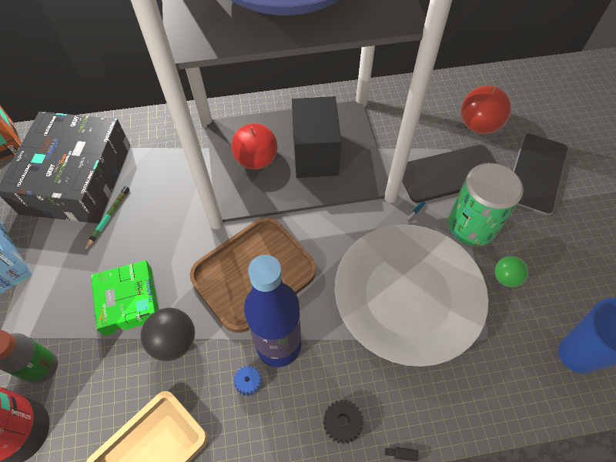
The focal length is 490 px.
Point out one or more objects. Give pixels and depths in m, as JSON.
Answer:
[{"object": "box", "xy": [316, 136], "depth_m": 0.707}, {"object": "can", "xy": [484, 203], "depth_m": 0.627}, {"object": "gear", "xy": [244, 377], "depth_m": 0.605}]

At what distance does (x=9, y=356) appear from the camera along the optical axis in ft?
1.806

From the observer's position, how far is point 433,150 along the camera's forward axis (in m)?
0.808

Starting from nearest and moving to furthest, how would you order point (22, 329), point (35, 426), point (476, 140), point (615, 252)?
1. point (35, 426)
2. point (22, 329)
3. point (615, 252)
4. point (476, 140)

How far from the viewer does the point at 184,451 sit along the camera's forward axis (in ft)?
1.896

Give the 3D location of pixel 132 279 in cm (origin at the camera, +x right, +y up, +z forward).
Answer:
(-23.9, -6.7, 66.1)

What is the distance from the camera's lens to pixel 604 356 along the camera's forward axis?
1.796 feet

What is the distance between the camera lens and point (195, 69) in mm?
728

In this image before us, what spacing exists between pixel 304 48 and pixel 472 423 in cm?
47.8

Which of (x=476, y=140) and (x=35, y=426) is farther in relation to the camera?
(x=476, y=140)

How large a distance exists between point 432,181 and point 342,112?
20.2 cm

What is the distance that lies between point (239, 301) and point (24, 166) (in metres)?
0.377

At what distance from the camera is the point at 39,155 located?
0.725 meters

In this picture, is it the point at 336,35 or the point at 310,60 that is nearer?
the point at 336,35

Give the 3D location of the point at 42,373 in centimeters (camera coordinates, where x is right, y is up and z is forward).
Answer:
(-33.1, -17.7, 60.5)

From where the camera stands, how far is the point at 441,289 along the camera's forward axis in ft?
2.226

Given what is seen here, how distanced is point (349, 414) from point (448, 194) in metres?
0.370

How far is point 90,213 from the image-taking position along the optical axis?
0.714m
